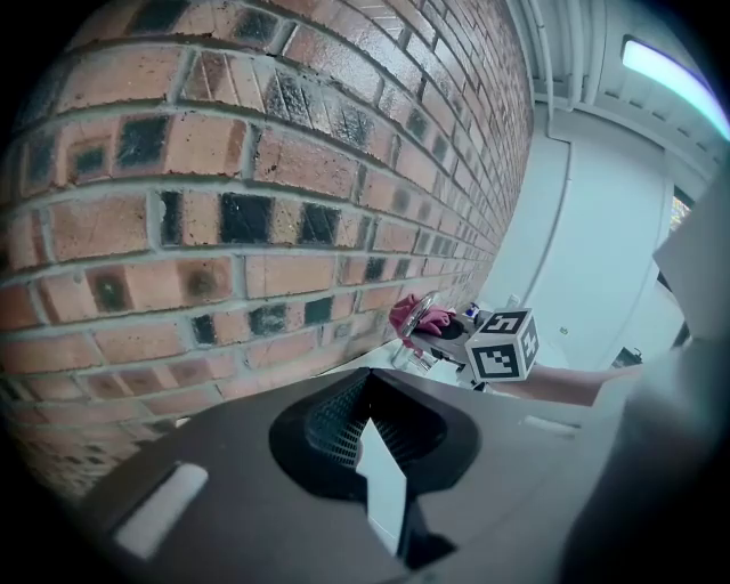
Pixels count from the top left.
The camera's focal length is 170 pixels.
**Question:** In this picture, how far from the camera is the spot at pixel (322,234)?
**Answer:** 7.6 in from the camera.

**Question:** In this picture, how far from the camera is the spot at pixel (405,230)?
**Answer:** 11.5 in from the camera.

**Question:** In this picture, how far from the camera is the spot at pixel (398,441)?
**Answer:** 2.9 in from the camera.

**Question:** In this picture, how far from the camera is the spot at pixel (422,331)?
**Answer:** 11.2 in from the camera.

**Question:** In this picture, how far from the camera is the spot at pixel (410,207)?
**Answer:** 10.6 in from the camera.

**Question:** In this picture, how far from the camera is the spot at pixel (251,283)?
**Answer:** 6.4 in from the camera.

